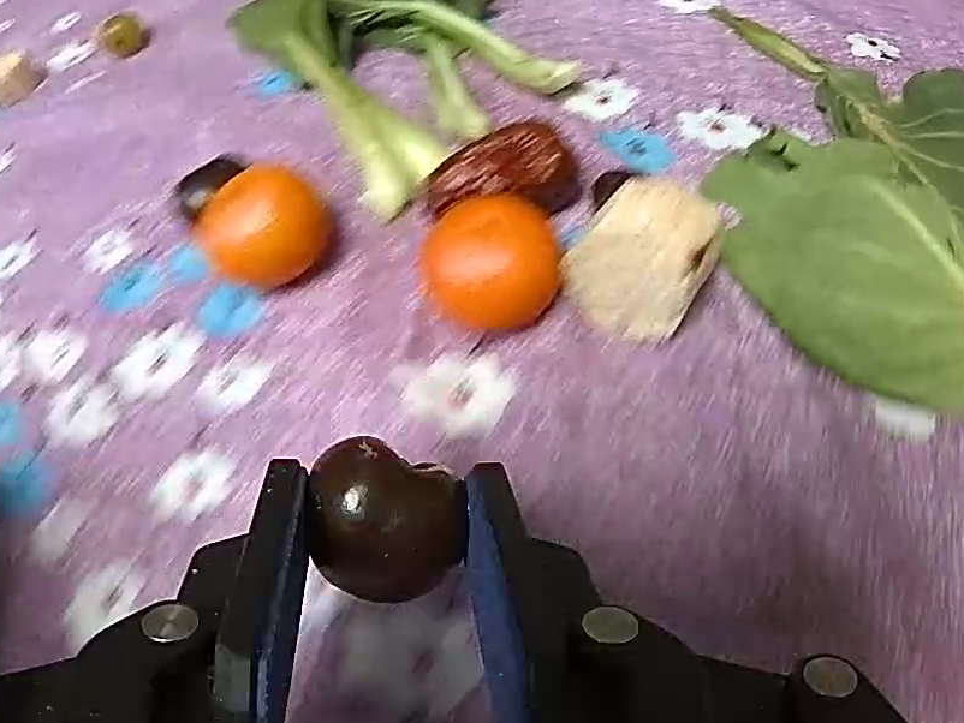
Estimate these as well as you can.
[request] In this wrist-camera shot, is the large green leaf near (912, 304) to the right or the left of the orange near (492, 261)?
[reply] right
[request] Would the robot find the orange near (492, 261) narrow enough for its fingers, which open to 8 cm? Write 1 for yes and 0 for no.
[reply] 1
